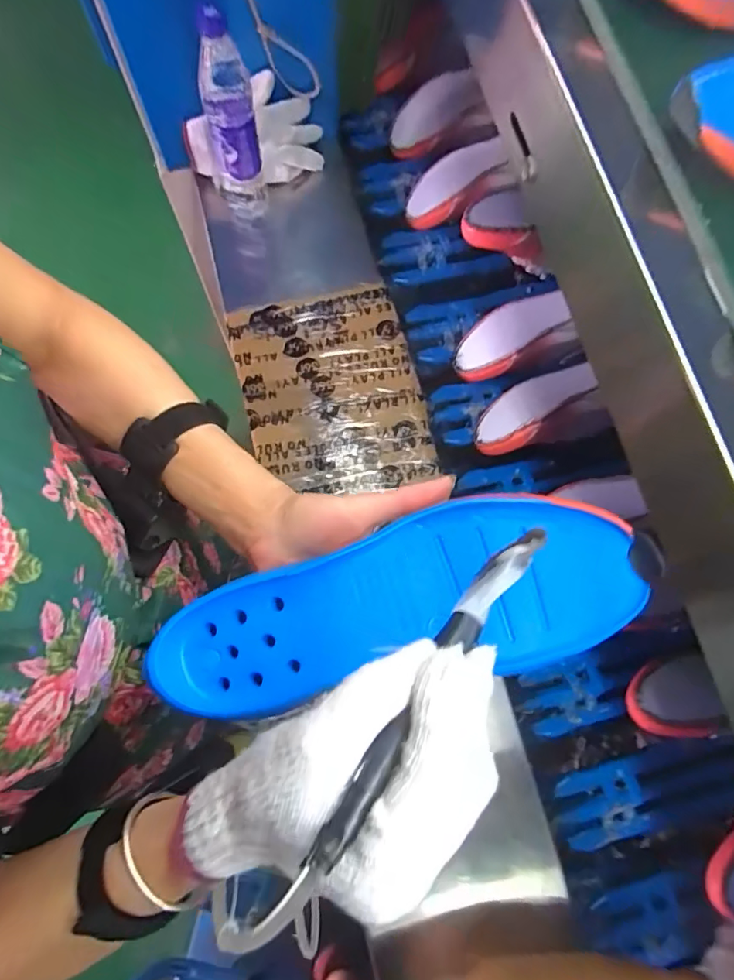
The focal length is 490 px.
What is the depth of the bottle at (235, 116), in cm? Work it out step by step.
Endpoints: (213, 4), (244, 206)
Actual span ≈ 26.8 cm
Span in the image = √((244 − 213)² + (206 − 4)²) = 204 px
Depth = focal length × actual span / span in the image = 490 × 26.8 / 204 = 64.4 cm
